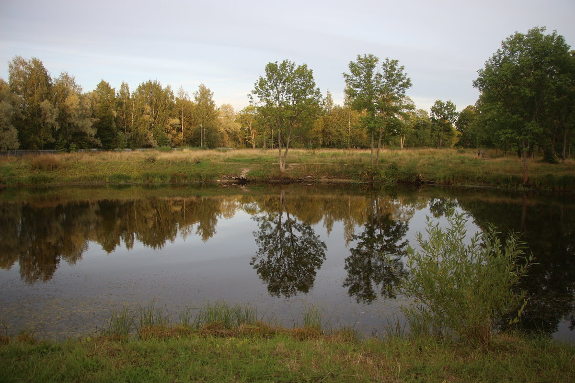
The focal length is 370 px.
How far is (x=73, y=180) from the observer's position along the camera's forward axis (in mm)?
34938

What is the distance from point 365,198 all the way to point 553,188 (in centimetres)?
1467

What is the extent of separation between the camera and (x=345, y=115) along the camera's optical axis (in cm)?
6294

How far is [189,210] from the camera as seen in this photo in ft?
66.7

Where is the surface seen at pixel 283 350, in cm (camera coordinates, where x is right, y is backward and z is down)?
(-5, -479, 209)

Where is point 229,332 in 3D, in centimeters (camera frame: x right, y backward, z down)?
(-91, -574, 222)

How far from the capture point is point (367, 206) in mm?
21250

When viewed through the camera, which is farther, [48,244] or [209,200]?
[209,200]

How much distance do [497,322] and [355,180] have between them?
2884cm

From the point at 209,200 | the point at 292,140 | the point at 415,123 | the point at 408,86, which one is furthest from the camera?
the point at 415,123

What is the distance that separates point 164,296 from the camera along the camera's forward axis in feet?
26.5

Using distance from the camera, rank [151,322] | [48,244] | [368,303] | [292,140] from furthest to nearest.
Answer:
[292,140], [48,244], [368,303], [151,322]

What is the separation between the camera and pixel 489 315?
17.5 feet

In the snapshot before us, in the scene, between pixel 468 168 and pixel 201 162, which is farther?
pixel 201 162

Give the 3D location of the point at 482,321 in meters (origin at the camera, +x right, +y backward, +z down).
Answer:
(2.81, -5.28, 1.88)

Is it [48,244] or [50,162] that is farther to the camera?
[50,162]

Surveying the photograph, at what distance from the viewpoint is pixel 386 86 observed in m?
31.4

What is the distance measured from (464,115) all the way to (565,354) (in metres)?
67.3

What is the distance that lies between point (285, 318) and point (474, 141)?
5709cm

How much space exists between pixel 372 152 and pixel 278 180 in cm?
945

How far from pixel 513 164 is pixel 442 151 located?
13.0m

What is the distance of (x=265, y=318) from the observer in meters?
6.93

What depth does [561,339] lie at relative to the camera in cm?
587
